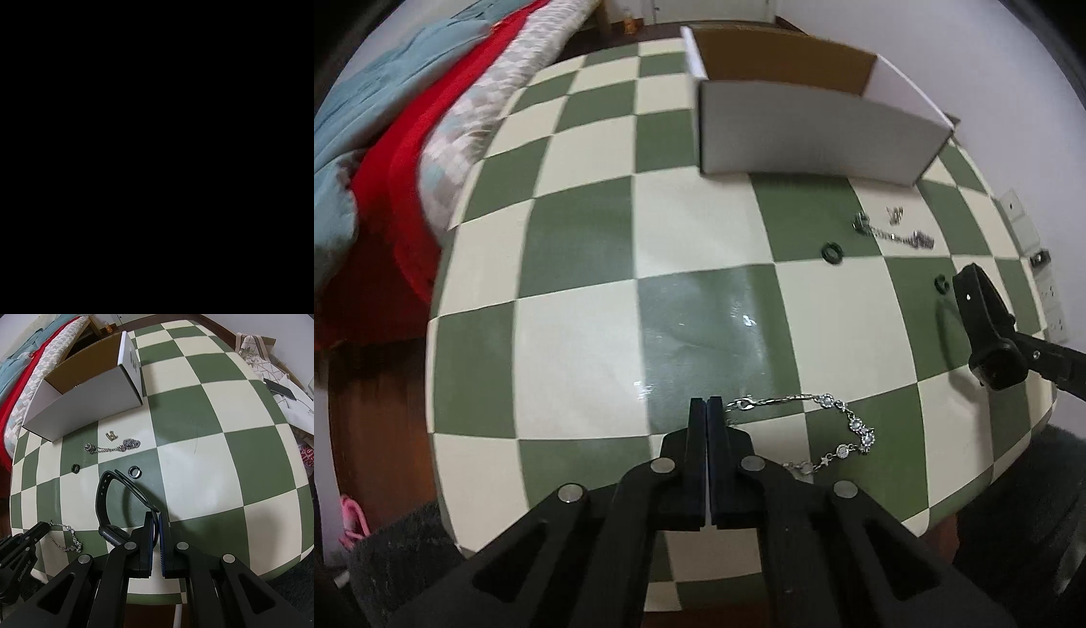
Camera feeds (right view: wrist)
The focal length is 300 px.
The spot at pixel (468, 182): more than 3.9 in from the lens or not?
Yep.
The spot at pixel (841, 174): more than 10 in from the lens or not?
Nope.
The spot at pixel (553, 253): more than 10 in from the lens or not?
Nope.
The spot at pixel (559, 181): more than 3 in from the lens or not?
Yep.
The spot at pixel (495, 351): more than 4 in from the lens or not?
Yep.
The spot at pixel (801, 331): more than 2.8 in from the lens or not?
Yep.
